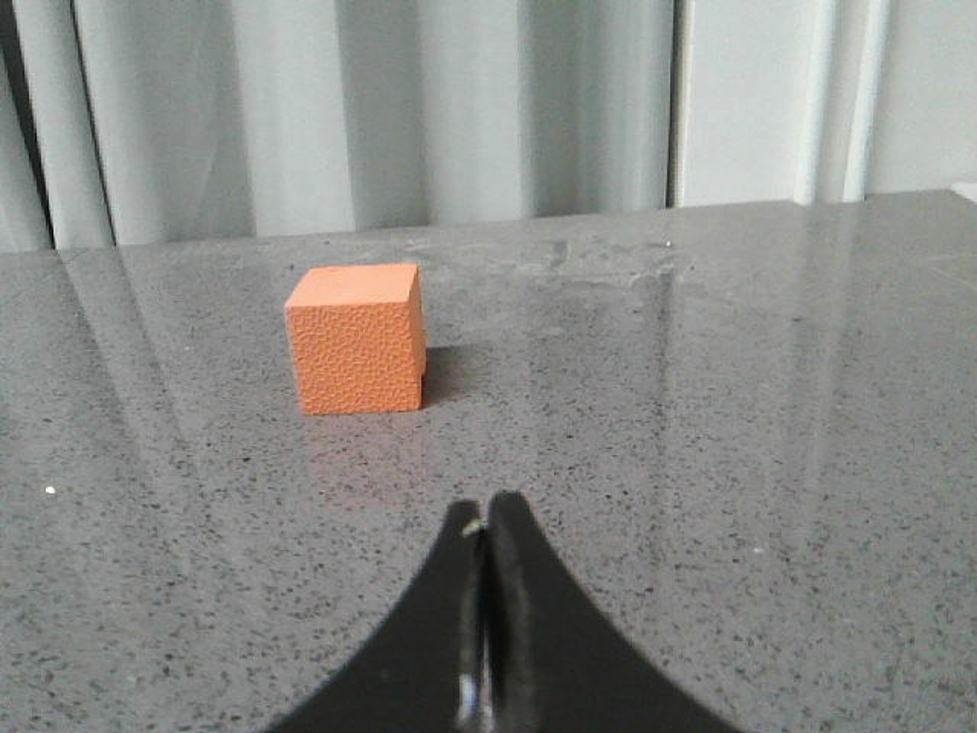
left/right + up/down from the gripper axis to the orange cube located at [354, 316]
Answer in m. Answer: left by 0.07 metres and down by 0.04 metres
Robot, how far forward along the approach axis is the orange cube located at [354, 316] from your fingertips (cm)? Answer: 24 centimetres
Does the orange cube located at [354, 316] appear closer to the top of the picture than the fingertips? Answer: yes
